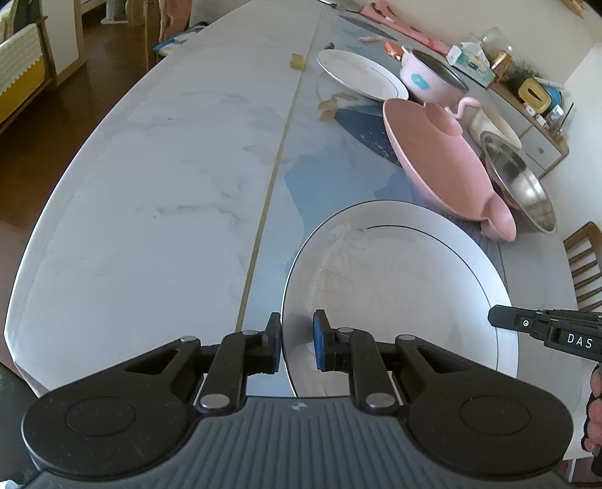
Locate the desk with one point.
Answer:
(169,169)

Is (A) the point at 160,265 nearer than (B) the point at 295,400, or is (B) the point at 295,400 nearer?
(B) the point at 295,400

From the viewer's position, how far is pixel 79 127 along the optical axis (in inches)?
41.78

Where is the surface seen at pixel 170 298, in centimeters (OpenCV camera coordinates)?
(-8.4, 3.2, 17.2)

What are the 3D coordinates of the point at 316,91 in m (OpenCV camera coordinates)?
(0.026, -0.212, 0.331)

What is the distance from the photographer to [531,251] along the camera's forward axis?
329mm

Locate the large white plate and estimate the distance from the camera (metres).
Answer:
(399,300), 0.192 metres

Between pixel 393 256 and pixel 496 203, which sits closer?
pixel 393 256

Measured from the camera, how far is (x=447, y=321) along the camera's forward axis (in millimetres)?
196

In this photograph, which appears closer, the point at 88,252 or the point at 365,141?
the point at 88,252

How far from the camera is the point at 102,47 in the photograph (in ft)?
4.715

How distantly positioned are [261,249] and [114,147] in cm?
17.3

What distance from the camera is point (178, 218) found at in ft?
0.652

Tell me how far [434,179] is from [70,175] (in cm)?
39.2

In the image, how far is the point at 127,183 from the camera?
198 millimetres

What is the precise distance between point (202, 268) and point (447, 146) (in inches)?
14.33

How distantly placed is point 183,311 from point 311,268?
0.088 meters

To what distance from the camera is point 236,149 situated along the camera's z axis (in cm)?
24.5

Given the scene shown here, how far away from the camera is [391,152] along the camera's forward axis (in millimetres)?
312
